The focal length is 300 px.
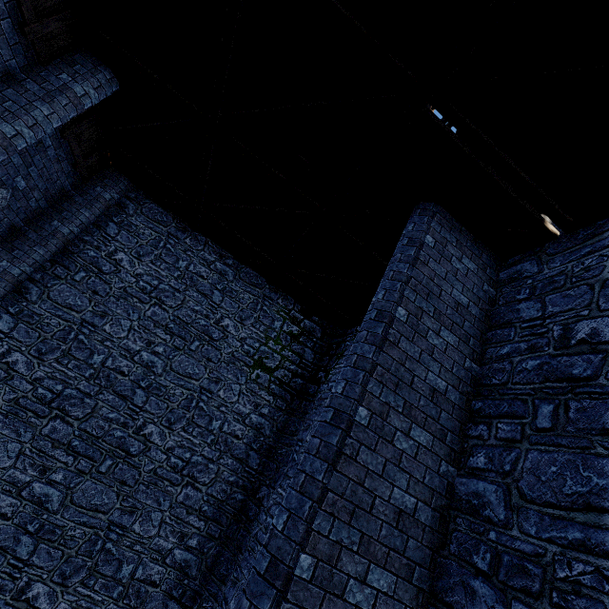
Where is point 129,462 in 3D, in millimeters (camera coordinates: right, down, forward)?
(-4292, 3894, 7484)

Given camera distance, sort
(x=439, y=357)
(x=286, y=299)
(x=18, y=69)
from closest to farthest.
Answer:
(x=439, y=357) → (x=18, y=69) → (x=286, y=299)

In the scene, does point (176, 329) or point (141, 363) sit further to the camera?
point (176, 329)

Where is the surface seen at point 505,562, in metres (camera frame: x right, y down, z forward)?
(1.90, 2.44, 2.87)

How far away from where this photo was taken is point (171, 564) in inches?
286

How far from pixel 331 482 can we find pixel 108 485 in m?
6.81

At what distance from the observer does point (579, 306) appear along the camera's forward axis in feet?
12.5

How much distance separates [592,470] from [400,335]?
7.12 ft

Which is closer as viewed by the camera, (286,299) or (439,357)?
(439,357)

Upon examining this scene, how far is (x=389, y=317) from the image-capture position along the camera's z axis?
4.15 m

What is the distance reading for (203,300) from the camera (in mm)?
9336

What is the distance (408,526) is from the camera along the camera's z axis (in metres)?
3.37

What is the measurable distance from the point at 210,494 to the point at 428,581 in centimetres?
636

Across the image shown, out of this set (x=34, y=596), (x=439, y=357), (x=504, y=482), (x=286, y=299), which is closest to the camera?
(x=504, y=482)

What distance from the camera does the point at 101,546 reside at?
22.5ft

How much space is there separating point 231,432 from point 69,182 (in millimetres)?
8085

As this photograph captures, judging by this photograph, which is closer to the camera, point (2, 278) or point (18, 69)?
point (18, 69)

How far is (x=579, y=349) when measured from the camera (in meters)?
3.47

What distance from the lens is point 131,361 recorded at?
811 centimetres

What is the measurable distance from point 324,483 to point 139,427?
256 inches

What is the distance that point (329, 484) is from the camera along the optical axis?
315cm

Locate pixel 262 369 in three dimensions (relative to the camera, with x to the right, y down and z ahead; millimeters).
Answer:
(-1316, 2025, 9461)

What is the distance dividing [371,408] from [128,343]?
719 cm
